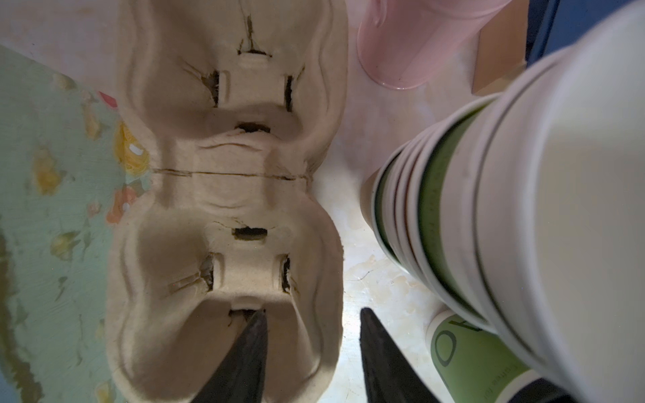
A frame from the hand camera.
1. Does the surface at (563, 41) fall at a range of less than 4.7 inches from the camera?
no
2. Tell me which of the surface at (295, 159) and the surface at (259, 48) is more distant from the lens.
surface at (259, 48)
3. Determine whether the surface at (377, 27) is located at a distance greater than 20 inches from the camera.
no
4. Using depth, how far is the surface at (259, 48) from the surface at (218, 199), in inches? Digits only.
3.8
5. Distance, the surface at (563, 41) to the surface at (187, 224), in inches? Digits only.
11.5
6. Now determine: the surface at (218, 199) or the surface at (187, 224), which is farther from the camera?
surface at (187, 224)
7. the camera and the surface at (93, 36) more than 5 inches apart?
yes
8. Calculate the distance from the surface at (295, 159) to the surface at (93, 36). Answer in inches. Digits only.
11.4
